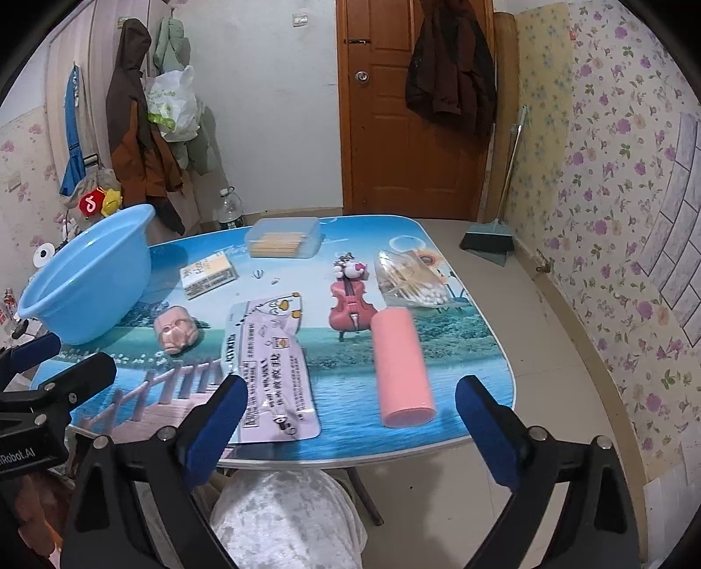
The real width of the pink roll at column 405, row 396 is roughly 0.033 meters.
